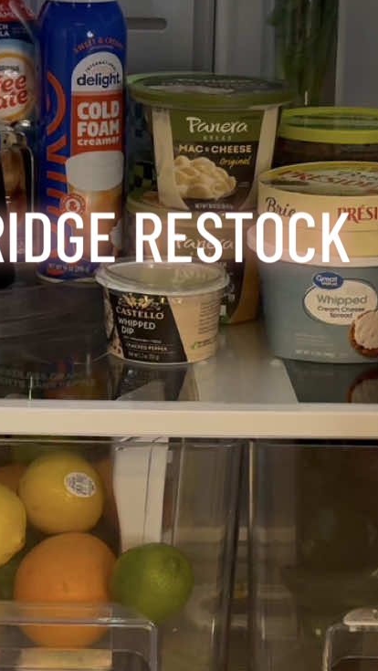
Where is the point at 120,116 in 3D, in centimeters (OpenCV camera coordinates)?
(-6, -19, 124)

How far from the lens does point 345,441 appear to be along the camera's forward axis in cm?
118

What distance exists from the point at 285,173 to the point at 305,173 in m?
0.02

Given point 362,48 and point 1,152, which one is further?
point 362,48

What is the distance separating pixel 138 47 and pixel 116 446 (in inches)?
21.8

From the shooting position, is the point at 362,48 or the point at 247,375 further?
the point at 362,48

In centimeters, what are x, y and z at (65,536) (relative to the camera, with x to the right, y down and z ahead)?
(-10, 16, 115)

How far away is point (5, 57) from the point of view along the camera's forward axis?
1.25 meters

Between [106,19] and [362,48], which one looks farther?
[362,48]

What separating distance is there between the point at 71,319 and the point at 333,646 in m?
0.35

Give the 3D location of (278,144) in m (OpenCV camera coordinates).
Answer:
(0.08, -0.17, 1.29)

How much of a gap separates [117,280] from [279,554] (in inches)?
10.2

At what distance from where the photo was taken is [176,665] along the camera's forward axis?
121 centimetres

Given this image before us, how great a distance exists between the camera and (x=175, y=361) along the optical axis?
3.78 feet

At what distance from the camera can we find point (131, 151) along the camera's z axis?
1.37m

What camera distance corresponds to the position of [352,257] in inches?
45.1

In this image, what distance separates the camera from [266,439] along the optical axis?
118 centimetres

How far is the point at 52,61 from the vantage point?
47.7 inches

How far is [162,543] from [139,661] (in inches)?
3.9

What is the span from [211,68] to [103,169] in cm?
35

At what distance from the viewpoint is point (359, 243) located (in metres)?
1.14
